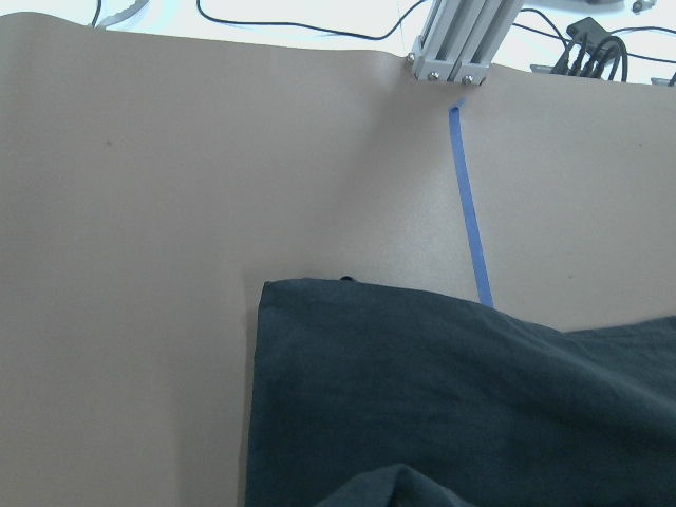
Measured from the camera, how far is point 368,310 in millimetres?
318

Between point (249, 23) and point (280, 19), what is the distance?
0.039m

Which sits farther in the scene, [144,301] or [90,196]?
[90,196]

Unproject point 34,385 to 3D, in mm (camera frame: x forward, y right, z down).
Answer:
(288, -179, 76)

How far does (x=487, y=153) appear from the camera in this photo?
1.381 ft

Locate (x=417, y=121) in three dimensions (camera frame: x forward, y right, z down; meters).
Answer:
(0.423, 0.068, -0.116)

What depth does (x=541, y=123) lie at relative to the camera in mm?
448

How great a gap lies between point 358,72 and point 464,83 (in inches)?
3.80

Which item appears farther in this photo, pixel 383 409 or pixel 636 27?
pixel 636 27

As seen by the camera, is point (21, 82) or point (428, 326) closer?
point (428, 326)

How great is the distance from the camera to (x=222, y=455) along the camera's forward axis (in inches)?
11.33

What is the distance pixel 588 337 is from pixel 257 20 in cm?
50.4

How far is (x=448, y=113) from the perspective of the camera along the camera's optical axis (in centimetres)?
43.3

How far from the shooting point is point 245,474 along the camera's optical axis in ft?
0.935

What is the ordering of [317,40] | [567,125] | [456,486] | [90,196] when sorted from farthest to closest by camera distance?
[317,40], [567,125], [90,196], [456,486]

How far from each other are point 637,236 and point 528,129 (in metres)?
0.129

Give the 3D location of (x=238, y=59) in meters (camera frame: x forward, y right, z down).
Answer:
(0.422, -0.086, -0.169)

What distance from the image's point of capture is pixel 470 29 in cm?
39.2

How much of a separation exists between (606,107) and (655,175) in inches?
3.20

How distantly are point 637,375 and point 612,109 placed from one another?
267 millimetres

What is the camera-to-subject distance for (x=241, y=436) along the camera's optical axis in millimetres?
294

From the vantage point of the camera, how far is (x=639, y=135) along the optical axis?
46.2 cm

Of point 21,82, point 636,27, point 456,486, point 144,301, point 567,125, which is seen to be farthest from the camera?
point 636,27
